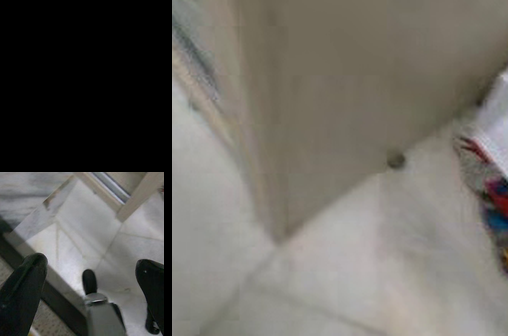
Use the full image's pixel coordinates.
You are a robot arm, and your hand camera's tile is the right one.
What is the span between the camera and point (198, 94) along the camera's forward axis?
0.668 meters

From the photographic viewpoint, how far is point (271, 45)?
0.996ft

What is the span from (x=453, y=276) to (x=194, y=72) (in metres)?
0.357

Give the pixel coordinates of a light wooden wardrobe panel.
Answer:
(410, 34)

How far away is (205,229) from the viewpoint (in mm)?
696

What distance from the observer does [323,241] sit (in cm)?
70.0

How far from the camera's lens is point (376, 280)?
69.1cm

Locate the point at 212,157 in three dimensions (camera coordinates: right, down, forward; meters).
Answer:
(-0.146, -0.011, 0.724)

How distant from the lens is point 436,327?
0.678m

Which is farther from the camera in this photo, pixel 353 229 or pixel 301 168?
pixel 353 229

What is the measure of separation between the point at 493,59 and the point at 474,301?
264 millimetres

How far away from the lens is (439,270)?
0.697m

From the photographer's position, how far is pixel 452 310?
0.684 meters

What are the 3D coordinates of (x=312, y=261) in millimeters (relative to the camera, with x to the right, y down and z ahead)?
(-30, 105, 693)

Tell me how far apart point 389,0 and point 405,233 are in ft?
1.319

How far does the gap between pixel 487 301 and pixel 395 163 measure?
181 mm
